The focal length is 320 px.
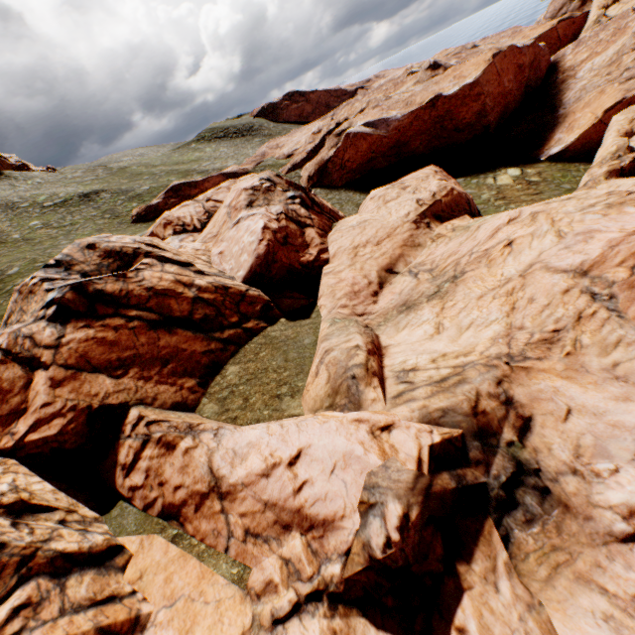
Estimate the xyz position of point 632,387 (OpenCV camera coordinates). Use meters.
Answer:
(9.87, 2.19, 9.95)

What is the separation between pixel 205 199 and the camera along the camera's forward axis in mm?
35719

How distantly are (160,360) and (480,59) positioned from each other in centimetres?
4981

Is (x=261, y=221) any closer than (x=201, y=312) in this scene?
No

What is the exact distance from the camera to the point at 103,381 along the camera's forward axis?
14516mm

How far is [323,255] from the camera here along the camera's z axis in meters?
23.6

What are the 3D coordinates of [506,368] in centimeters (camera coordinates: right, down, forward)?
(716, 194, 1203)

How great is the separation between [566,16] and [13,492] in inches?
3496

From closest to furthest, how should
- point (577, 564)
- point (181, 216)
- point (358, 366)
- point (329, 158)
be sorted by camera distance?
1. point (577, 564)
2. point (358, 366)
3. point (181, 216)
4. point (329, 158)

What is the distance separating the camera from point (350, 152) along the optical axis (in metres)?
37.0

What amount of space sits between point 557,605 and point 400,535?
4341 mm

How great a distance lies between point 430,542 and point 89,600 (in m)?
9.99

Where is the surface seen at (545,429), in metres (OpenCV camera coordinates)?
(7.58, 3.71, 10.56)

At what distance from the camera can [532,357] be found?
1198 cm

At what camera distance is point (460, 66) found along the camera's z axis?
4116 centimetres

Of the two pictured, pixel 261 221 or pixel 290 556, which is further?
pixel 261 221

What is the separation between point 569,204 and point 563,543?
13558mm

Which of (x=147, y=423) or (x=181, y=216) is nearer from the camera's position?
(x=147, y=423)

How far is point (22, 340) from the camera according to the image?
14.7 m

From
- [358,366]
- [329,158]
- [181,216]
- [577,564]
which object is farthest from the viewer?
[329,158]

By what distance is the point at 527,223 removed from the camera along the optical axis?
49.3ft

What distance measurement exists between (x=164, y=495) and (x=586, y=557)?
13.8m

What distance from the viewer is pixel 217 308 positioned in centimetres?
1900
